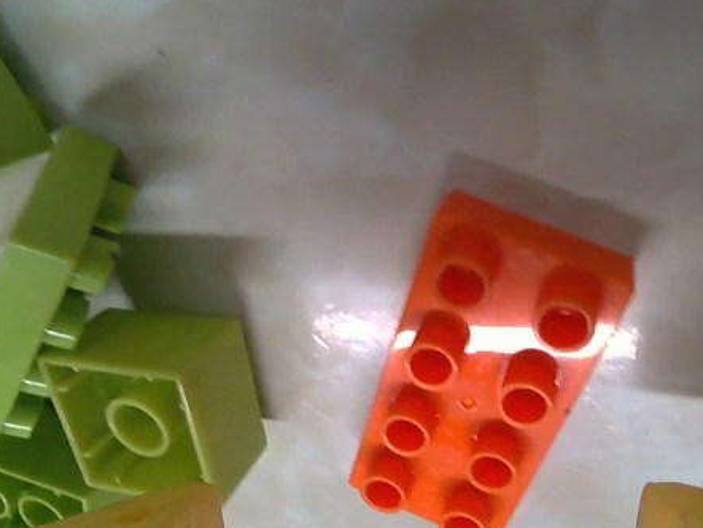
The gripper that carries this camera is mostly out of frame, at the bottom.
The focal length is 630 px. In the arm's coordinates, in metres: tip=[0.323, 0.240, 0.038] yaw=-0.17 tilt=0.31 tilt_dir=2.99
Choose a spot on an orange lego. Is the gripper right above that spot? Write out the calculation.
Orange lego: pixel (516, 302)
Going straight down, the gripper lands at: (463, 431)
Offset right in the picture ~ 0.007 m
Offset up in the picture ~ 0.028 m
Picture right, in the arm's axes = (cos(yaw), sin(yaw)) = (cos(-0.17), sin(-0.17)) = (0.986, -0.169)
Picture up, in the arm's axes = (-sin(yaw), cos(yaw)) = (0.169, 0.986)
Move = offset right * picture right + offset up * picture up = 0.007 * (0.986, -0.169) + 0.028 * (0.169, 0.986) = (0.012, 0.026) m
Target = tip + move = (0.323, 0.240) + (0.012, 0.026) = (0.335, 0.266) m
Length of the move = sqrt(0.012**2 + 0.026**2) = 0.029 m
Lined up (within 0.02 m)? 0.029 >= 0.02, so no
